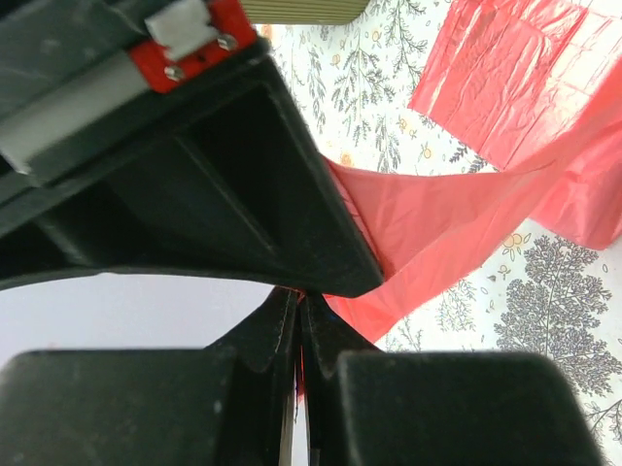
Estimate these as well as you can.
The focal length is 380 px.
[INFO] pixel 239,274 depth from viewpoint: 11.0 centimeters
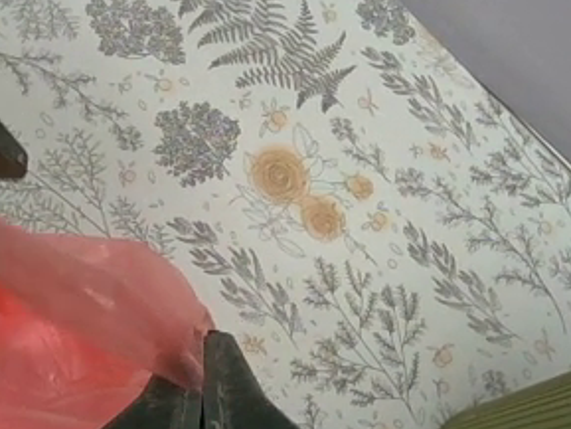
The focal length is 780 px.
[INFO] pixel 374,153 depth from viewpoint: 55.6 centimeters
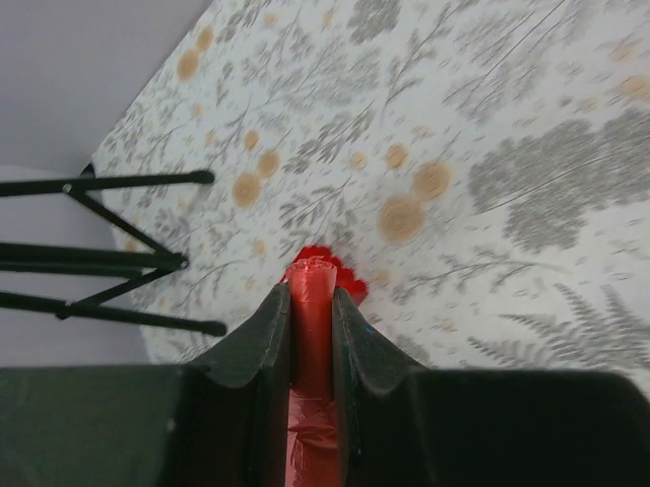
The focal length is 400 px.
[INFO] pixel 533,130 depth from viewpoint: 28.6 centimeters
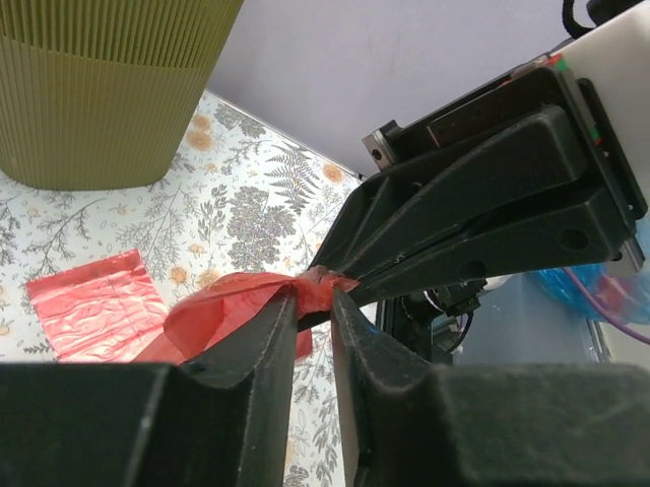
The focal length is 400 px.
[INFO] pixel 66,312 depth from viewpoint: 39.8 centimeters
